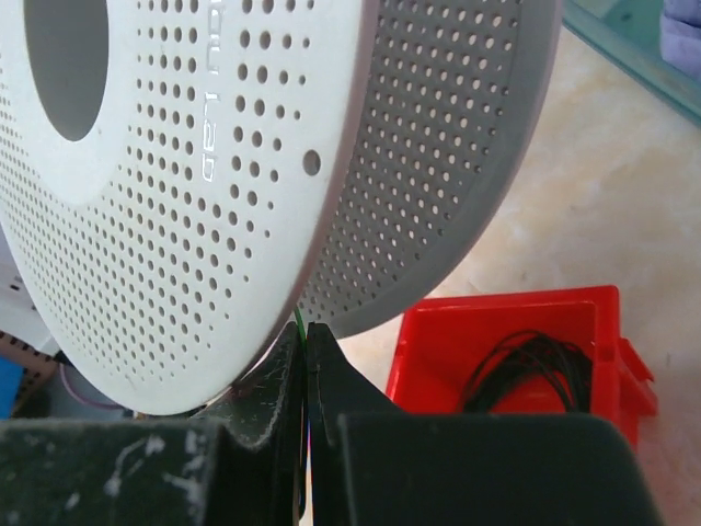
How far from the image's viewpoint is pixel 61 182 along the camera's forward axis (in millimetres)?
130

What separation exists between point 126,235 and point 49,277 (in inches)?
2.45

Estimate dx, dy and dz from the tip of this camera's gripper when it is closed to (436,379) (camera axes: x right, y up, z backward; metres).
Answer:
(0.067, -0.052, -0.153)

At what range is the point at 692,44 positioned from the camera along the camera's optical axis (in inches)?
12.26

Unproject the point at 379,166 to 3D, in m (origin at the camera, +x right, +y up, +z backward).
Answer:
(0.008, 0.027, -0.133)

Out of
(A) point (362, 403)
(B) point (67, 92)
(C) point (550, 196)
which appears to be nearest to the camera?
(A) point (362, 403)

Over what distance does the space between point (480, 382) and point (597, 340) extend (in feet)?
0.35

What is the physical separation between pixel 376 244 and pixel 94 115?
0.09 metres

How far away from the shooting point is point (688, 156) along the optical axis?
1.060 feet

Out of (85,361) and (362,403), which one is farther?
(85,361)

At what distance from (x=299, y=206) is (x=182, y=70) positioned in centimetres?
3.6

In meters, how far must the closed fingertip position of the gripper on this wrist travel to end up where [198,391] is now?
0.05

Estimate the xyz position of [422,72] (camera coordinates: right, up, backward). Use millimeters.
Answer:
(18, 48, -120)

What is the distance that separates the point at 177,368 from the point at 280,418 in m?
0.04

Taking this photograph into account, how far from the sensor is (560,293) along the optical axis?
243 mm

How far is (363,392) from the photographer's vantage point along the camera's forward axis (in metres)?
0.09

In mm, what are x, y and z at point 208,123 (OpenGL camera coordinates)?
(-25, 24, -81)

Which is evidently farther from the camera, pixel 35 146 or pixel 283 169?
pixel 35 146

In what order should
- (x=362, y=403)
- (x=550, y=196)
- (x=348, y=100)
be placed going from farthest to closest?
(x=550, y=196), (x=362, y=403), (x=348, y=100)

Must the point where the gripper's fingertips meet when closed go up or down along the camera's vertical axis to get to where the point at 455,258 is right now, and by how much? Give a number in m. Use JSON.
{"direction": "up", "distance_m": 0.023}

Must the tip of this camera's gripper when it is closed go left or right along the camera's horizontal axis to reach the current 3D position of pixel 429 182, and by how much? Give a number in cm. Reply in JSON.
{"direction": "right", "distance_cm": 3.3}

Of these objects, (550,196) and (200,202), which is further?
(550,196)

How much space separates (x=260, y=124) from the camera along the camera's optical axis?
7.3cm

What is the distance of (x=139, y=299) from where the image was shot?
11.0 centimetres

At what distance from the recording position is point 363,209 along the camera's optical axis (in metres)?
0.14

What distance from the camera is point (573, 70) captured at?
1.408ft

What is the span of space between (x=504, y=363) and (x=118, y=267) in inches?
9.86
